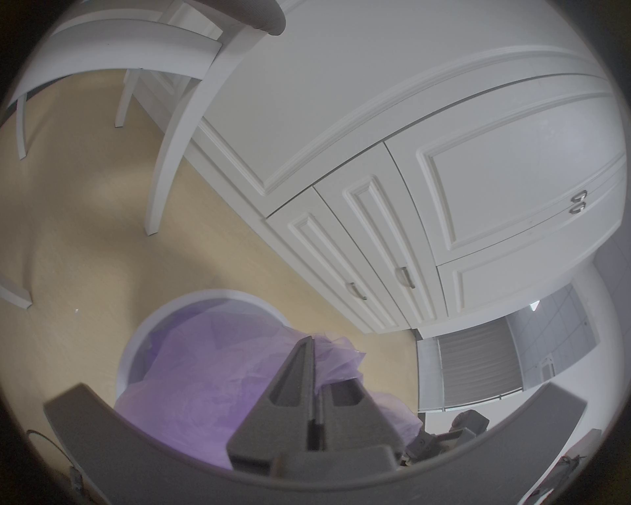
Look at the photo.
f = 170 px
which one is more distant the spot at pixel (396, 125) or the spot at pixel (252, 301)
a: the spot at pixel (396, 125)
b: the spot at pixel (252, 301)
Answer: a
The spot at pixel (310, 262): less than 10 inches from camera?
a: Yes
b: No
Answer: b
Check the photo: how much farther is the spot at pixel (378, 367) than the spot at pixel (405, 199)?
a: 21 inches
b: 46 inches
c: 100 inches
Answer: a
How far is the spot at pixel (217, 217) to the spot at pixel (252, 301)?
a: 14 inches
b: 7 inches
Answer: a
Give the depth of the spot at pixel (280, 229) relative to the camera.
a: 30 inches
b: 20 inches
Answer: b
